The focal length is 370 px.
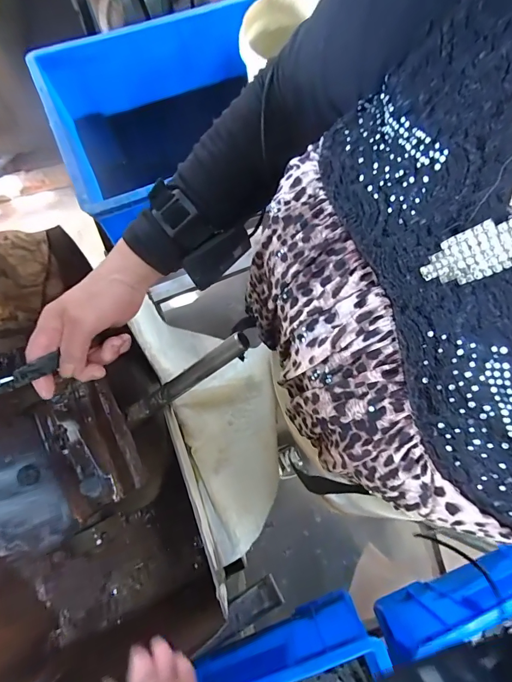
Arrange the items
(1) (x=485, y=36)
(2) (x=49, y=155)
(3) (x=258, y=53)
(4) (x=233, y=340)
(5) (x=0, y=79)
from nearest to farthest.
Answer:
1. (1) (x=485, y=36)
2. (4) (x=233, y=340)
3. (3) (x=258, y=53)
4. (5) (x=0, y=79)
5. (2) (x=49, y=155)

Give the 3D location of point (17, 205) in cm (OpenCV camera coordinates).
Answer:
(-87.8, -49.9, 141.0)

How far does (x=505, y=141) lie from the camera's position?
0.151 m

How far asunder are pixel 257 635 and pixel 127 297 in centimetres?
46.9

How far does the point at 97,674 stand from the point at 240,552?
0.688 feet

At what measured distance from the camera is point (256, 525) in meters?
0.482

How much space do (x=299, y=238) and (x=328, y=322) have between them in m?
0.054

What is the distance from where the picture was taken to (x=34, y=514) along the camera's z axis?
461 mm

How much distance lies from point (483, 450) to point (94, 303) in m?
0.308

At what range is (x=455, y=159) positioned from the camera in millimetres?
165

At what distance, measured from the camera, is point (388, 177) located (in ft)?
0.643

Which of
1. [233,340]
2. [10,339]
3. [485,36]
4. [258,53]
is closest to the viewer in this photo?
[485,36]

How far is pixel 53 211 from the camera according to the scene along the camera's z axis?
54.94 inches

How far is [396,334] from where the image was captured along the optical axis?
19.1cm

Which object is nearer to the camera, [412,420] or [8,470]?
[412,420]

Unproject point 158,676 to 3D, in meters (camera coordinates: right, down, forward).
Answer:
(-0.071, 0.246, 0.273)

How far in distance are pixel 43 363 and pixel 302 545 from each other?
1.004 metres

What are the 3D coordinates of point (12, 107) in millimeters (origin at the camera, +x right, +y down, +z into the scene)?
(-793, -760, 1250)

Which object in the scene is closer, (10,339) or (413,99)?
(413,99)

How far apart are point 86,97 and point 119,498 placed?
703mm

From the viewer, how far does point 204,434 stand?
0.501 metres

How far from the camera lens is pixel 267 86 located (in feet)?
1.003

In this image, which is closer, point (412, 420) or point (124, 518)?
point (412, 420)
